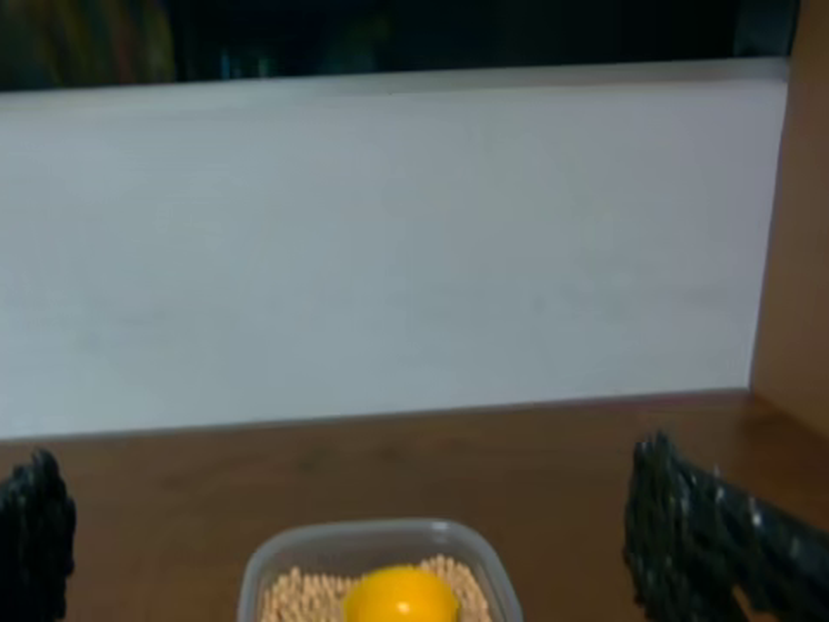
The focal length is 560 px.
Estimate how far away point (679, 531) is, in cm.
7.5
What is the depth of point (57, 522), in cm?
9.2
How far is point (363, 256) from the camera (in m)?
0.612
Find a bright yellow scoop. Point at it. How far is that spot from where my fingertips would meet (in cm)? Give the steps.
Where the fingertips would meet: pixel (333, 514), depth ~ 9.5 cm
Bright yellow scoop: pixel (399, 595), depth ~ 33.5 cm
Forward = object depth - fingertip depth = 33.5 - 9.5 = 24.0 cm
Right of the fingertips ~ 3.9 cm
Down from the fingertips ~ 13.7 cm
Distance = sqrt(forward**2 + right**2 + down**2) = sqrt(24.0**2 + 3.9**2 + 13.7**2) = 27.9 cm
